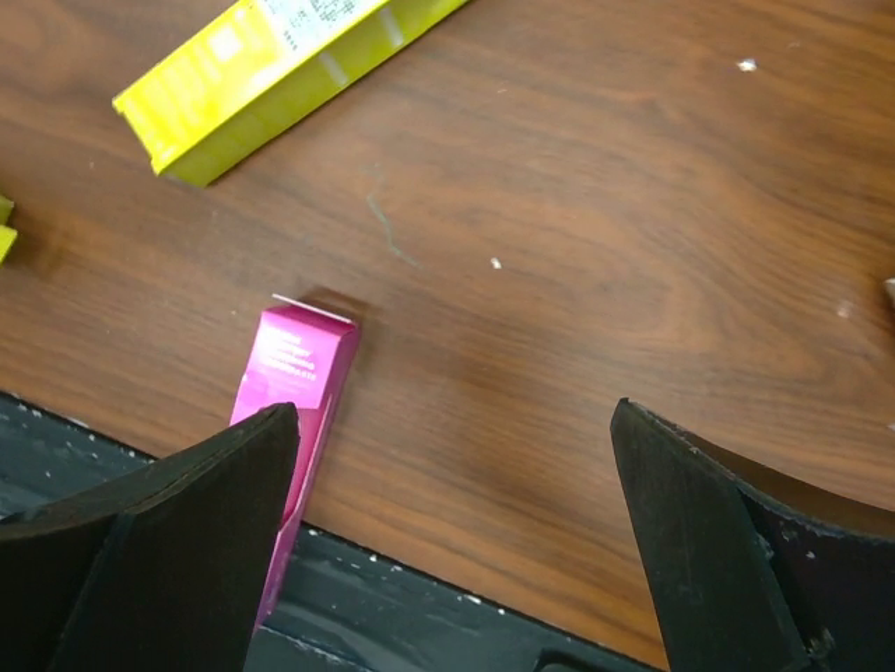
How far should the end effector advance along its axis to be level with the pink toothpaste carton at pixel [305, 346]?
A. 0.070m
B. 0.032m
A

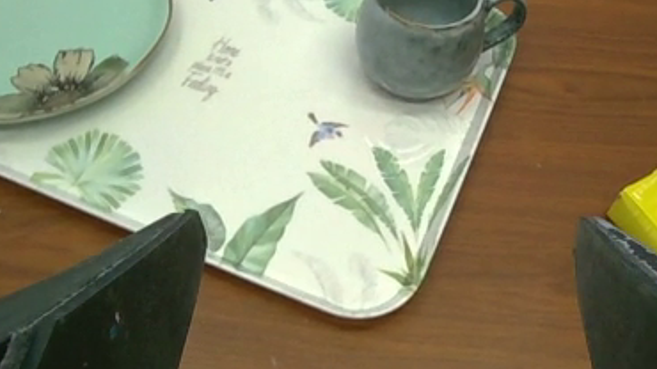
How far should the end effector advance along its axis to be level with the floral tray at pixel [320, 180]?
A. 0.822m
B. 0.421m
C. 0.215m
C

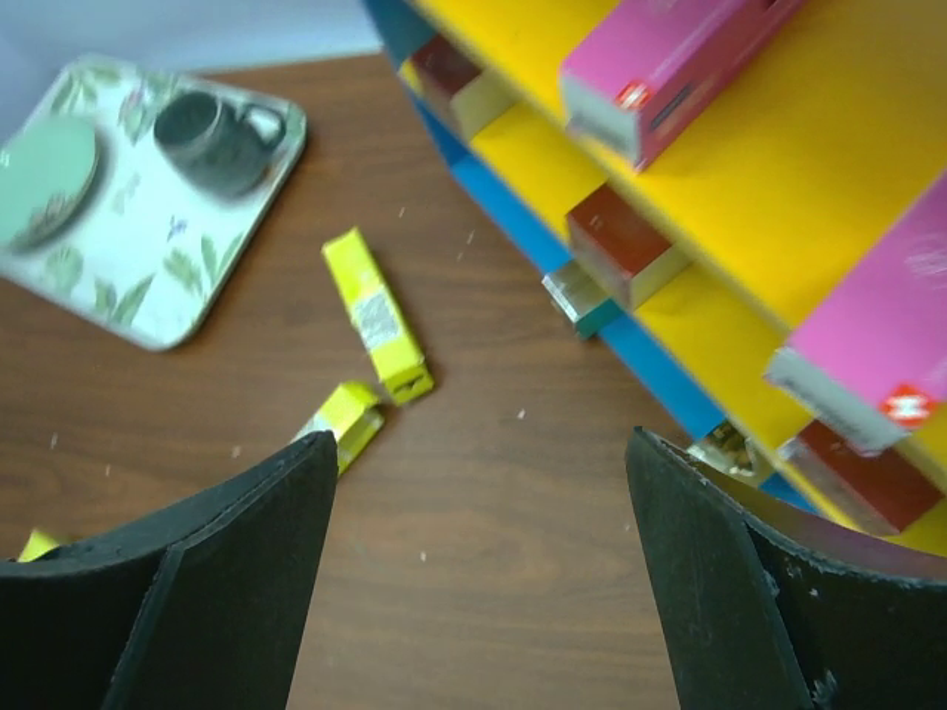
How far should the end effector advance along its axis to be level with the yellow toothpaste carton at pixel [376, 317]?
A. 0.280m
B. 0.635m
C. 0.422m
A

